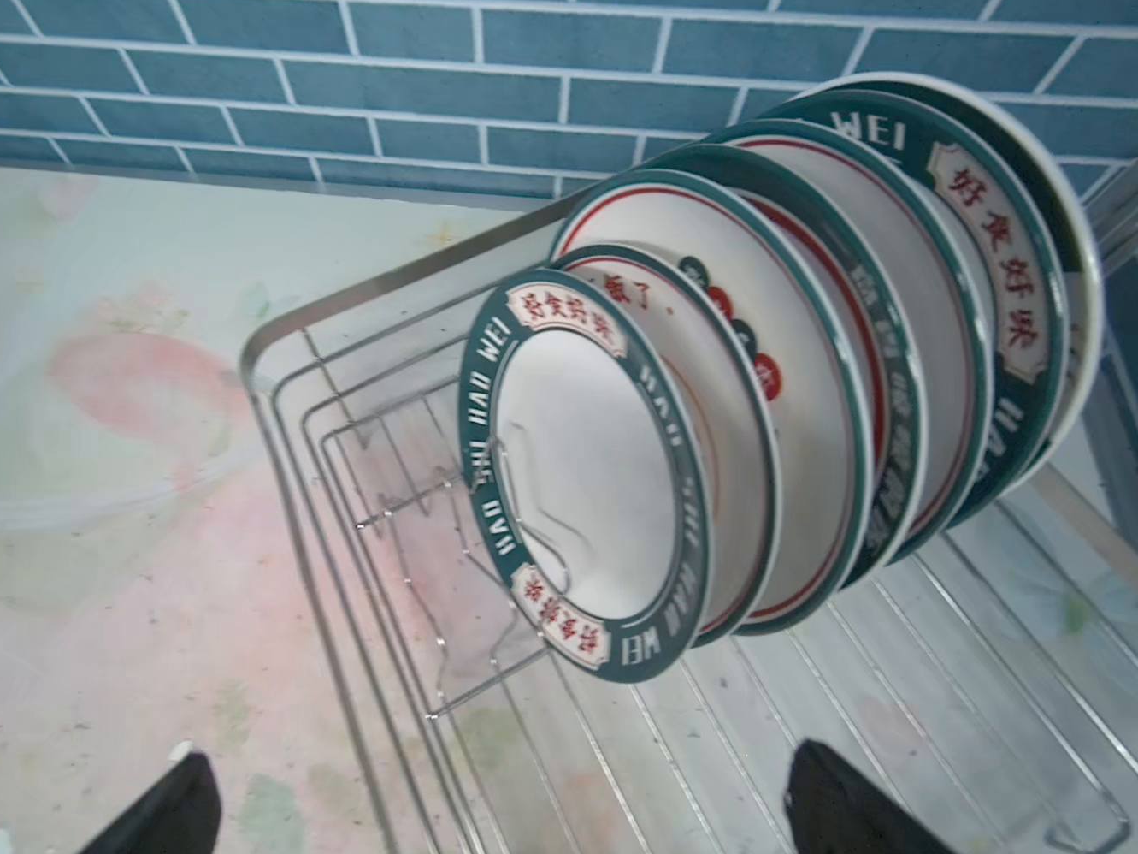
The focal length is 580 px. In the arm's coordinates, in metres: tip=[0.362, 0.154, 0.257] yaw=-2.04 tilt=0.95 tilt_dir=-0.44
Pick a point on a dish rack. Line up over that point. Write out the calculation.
Dish rack: pixel (580, 806)
Spot straight below the gripper: (506, 773)
Error right in the picture ≈ 0.040 m
Error up in the picture ≈ -0.015 m
Picture right, in the arm's axes = (cos(yaw), sin(yaw)) = (cos(-2.04), sin(-2.04)) = (-0.452, -0.892)
Picture up, in the arm's axes = (-sin(yaw), cos(yaw)) = (0.892, -0.452)
Move = error right × picture right + error up × picture up = 0.040 × (-0.452, -0.892) + (-0.015) × (0.892, -0.452) = (-0.031, -0.029) m
Goal = tip + move = (0.362, 0.154) + (-0.031, -0.029) = (0.331, 0.125) m
Length of the move = √((-0.031)² + (-0.029)²) = 0.042 m
Lined up already (within 0.02 m)? 0.042 ≥ 0.02, so no
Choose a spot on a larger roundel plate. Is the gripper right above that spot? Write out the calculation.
Larger roundel plate: pixel (672, 215)
Spot straight below the gripper: (506, 773)
Error right in the picture ≈ 0.073 m
Error up in the picture ≈ 0.186 m
Picture right, in the arm's axes = (cos(yaw), sin(yaw)) = (cos(-2.04), sin(-2.04)) = (-0.452, -0.892)
Picture up, in the arm's axes = (-sin(yaw), cos(yaw)) = (0.892, -0.452)
Move = error right × picture right + error up × picture up = 0.073 × (-0.452, -0.892) + 0.186 × (0.892, -0.452) = (0.133, -0.149) m
Goal = tip + move = (0.362, 0.154) + (0.133, -0.149) = (0.495, 0.005) m
Length of the move = √(0.133² + (-0.149)²) = 0.200 m
Lined up (within 0.02 m)? 0.200 ≥ 0.02, so no
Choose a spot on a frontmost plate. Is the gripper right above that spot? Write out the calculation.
Frontmost plate: pixel (575, 429)
Spot straight below the gripper: (506, 773)
Error right in the picture ≈ 0.037 m
Error up in the picture ≈ 0.132 m
Picture right, in the arm's axes = (cos(yaw), sin(yaw)) = (cos(-2.04), sin(-2.04)) = (-0.452, -0.892)
Picture up, in the arm's axes = (-sin(yaw), cos(yaw)) = (0.892, -0.452)
Move = error right × picture right + error up × picture up = 0.037 × (-0.452, -0.892) + 0.132 × (0.892, -0.452) = (0.101, -0.093) m
Goal = tip + move = (0.362, 0.154) + (0.101, -0.093) = (0.463, 0.061) m
Length of the move = √(0.101² + (-0.093)²) = 0.137 m
Lined up (within 0.02 m)? 0.137 ≥ 0.02, so no
